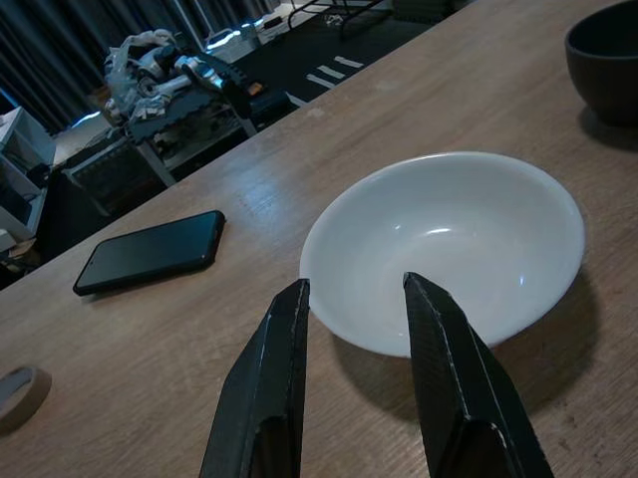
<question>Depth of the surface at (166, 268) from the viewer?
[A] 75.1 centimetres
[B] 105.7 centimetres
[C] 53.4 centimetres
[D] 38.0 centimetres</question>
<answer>D</answer>
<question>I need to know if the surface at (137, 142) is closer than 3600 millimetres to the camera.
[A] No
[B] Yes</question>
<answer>B</answer>
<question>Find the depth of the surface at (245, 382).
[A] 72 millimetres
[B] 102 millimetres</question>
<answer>A</answer>
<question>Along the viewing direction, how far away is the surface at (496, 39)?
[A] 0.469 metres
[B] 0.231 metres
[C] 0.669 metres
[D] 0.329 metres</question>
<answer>A</answer>
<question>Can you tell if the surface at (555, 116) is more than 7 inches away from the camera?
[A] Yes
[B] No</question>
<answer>A</answer>
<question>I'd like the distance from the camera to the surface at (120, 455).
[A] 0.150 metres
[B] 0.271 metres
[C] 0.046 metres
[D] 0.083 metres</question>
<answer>B</answer>
